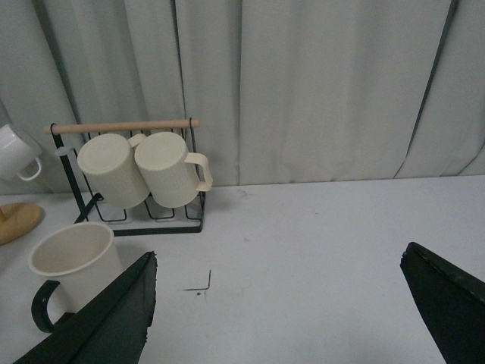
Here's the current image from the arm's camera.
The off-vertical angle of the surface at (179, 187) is 19 deg.
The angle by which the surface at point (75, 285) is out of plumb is 5 deg.
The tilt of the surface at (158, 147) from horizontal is 27 deg.
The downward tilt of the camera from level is 30 deg.
